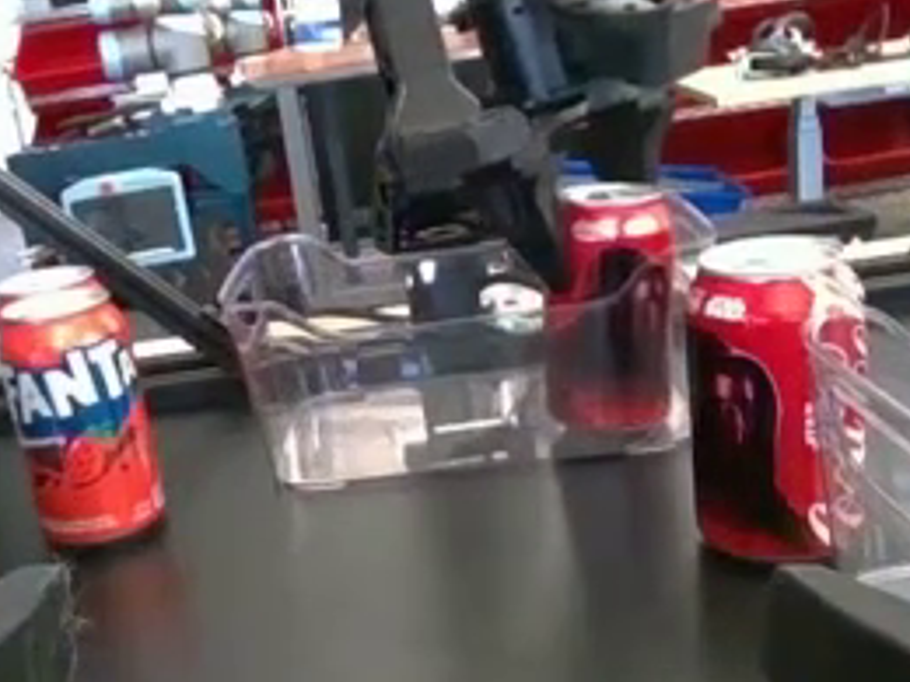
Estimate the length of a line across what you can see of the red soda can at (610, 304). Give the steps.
Real size ≈ 12.0 cm
Endpoints: (610, 183), (610, 428)
Apparent size = 428 − 183 = 245 px
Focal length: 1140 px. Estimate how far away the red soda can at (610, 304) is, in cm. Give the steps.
Depth = focal length × real size ÷ apparent size = 1140 × 12.0 ÷ 245 = 55.8 cm
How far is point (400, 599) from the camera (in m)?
0.481
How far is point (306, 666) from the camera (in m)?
0.442
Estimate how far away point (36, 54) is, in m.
3.033
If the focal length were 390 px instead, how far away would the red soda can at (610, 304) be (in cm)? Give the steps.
Depth = focal length × real size ÷ apparent size = 390 × 12.0 ÷ 245 = 19.1 cm
